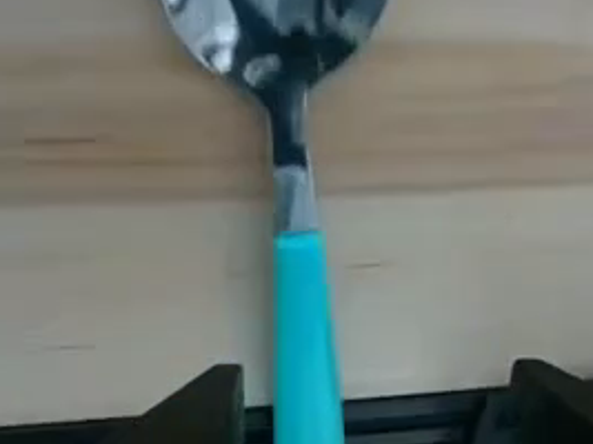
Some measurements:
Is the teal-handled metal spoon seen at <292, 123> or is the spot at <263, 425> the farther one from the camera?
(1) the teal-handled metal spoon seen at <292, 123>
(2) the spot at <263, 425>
2
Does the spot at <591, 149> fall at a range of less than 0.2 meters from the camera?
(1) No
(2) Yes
2
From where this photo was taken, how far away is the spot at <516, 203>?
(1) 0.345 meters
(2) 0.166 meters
2
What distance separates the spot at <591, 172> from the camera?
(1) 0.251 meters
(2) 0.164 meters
2
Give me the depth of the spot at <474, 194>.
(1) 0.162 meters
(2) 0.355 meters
1
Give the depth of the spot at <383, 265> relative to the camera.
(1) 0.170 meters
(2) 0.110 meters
1
